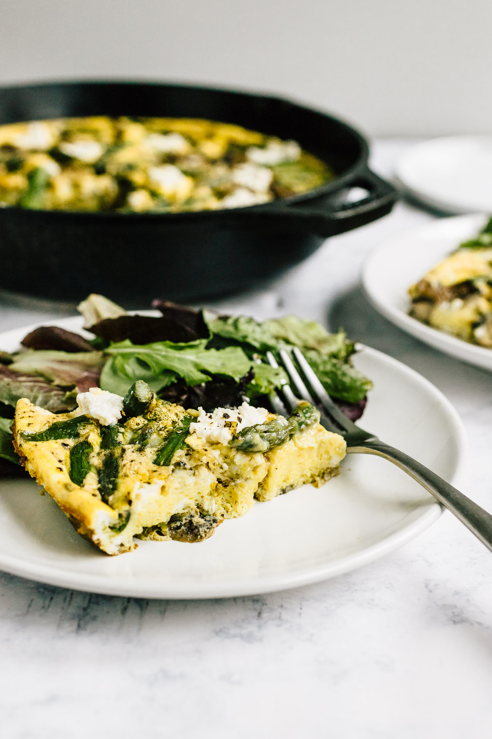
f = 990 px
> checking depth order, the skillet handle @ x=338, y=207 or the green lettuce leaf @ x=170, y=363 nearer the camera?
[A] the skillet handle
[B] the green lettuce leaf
[B] the green lettuce leaf
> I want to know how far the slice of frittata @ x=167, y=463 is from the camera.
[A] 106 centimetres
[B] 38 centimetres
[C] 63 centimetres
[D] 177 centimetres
[B] 38 centimetres
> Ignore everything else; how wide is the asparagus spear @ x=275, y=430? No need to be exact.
1 centimetre.
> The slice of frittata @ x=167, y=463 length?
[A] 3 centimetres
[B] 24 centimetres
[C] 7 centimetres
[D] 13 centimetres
[D] 13 centimetres
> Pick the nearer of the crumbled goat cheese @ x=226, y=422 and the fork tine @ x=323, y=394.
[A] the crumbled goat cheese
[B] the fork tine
[A] the crumbled goat cheese
